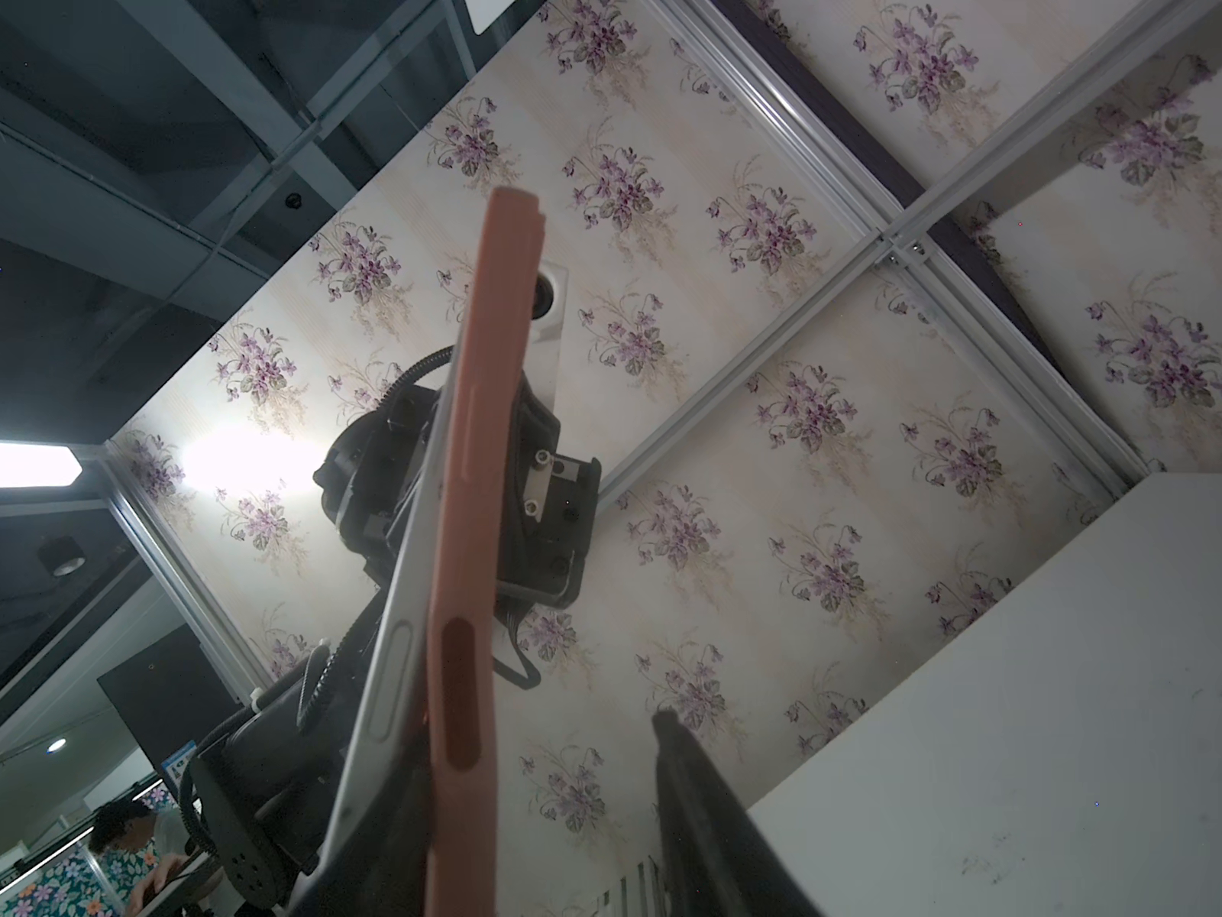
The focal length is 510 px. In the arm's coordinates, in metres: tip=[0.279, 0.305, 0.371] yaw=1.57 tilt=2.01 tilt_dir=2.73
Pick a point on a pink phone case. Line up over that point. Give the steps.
Pink phone case: pixel (480, 476)
Going straight down, the gripper lands: below the image
Gap right in the image ≈ 0.021 m
Gap up in the image ≈ -0.009 m, after correcting for the viewing angle (in raw pixels, the point is above the landing spot)
Image right, in the arm's axes = (cos(yaw), sin(yaw)) = (cos(1.57), sin(1.57)) = (0.001, 1.000)
Image up, in the arm's axes = (-sin(yaw), cos(yaw)) = (-1.000, 0.001)
Move = gap right × image right + gap up × image up = 0.021 × (0.001, 1.000) + (-0.009) × (-1.000, 0.001) = (0.009, 0.021) m
Target = tip + move = (0.279, 0.305) + (0.009, 0.021) = (0.288, 0.326) m
Distance to move = √(0.009² + 0.021²) = 0.023 m
Already lined up (within 0.02 m)? 0.023 ≥ 0.02, so no
